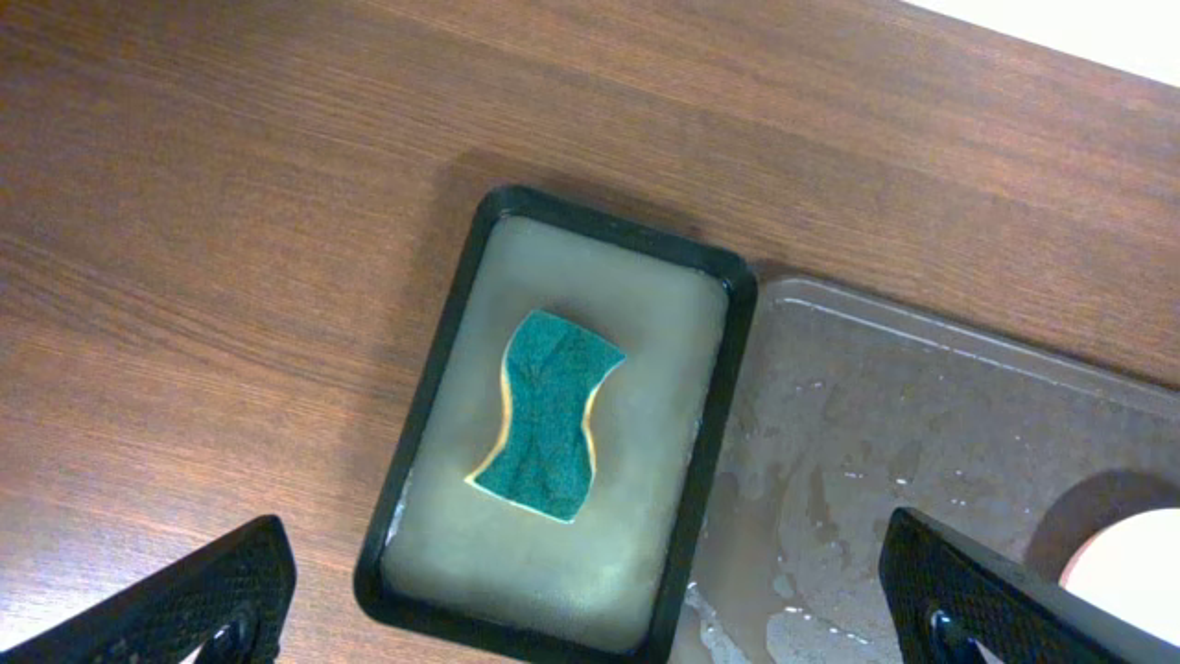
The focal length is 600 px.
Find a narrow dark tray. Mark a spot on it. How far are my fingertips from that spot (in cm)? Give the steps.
Where the fingertips would meet: at (585, 544), depth ≈ 9.5 cm
Narrow dark tray: at (395, 609), depth ≈ 35.1 cm
Ahead = object depth − fingertip depth = 35.1 − 9.5 = 25.6 cm
Right of the fingertips ≈ -11.5 cm
Down from the fingertips ≈ 13.0 cm
Straight-line distance = √(ahead² + right² + down²) = √(25.6² + (-11.5)² + 13.0²) = 30.9 cm
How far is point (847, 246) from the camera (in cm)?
44.5
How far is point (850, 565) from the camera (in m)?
0.400
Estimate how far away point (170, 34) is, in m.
0.413
